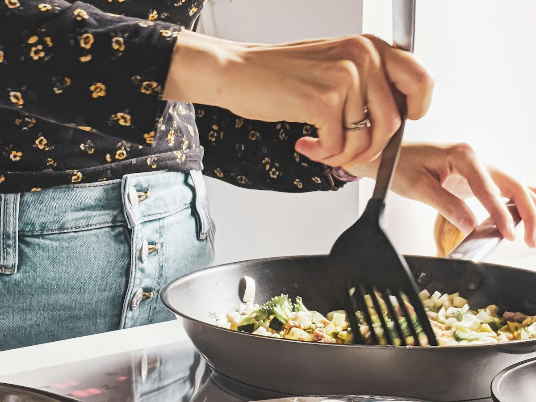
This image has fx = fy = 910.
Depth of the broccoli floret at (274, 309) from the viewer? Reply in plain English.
The broccoli floret at (274, 309) sits about 64.8 centimetres away.
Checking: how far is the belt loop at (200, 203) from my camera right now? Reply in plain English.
Depth: 88.3 centimetres.
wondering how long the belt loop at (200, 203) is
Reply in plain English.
I'd guess 6.6 centimetres.
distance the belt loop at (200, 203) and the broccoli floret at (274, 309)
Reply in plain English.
That's roughly 25.6 centimetres.
